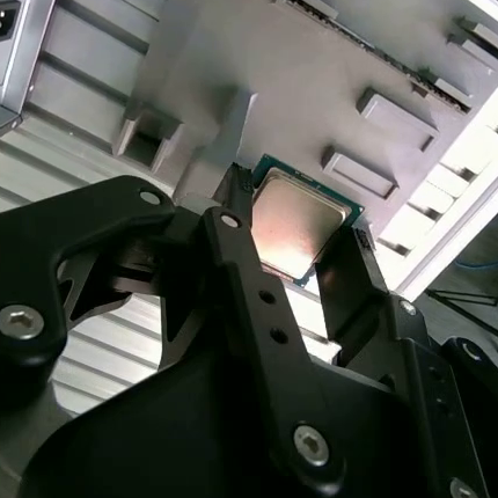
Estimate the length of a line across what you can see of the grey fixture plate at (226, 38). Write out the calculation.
Actual size: about 22.5 cm
Edges: (151, 42), (469, 121)
Size in pixels = sqrt((469 - 151)^2 + (121 - 42)^2) = 328 px
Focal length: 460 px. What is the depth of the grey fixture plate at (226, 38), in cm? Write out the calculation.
Depth = focal length * actual size / size in pixels = 460 * 22.5 / 328 = 31.6 cm
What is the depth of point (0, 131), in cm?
30.5
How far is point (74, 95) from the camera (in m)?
0.328
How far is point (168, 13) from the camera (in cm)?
29.2
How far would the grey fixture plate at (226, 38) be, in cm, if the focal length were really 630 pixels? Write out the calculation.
Depth = focal length * actual size / size in pixels = 630 * 22.5 / 328 = 43.2 cm
